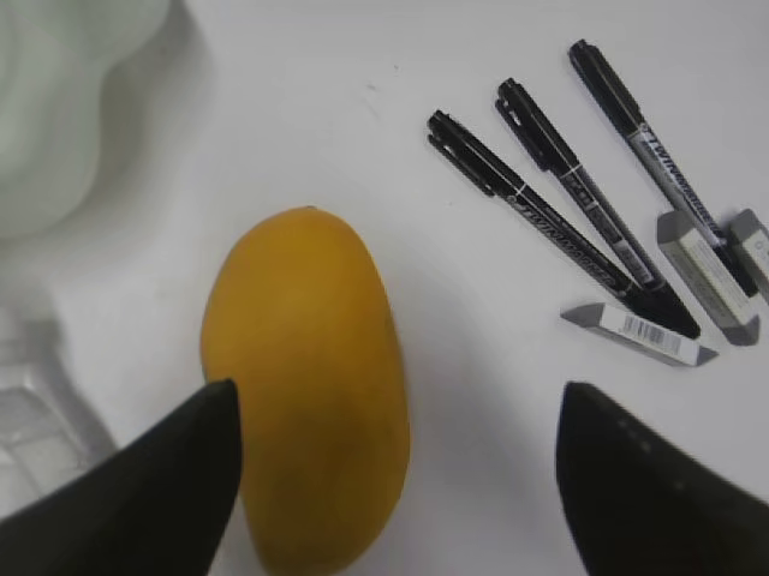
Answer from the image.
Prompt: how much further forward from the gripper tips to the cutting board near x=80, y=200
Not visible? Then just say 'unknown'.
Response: unknown

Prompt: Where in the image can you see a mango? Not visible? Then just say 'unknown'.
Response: x=306, y=384

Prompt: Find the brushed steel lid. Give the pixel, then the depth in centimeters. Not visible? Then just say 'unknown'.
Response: unknown

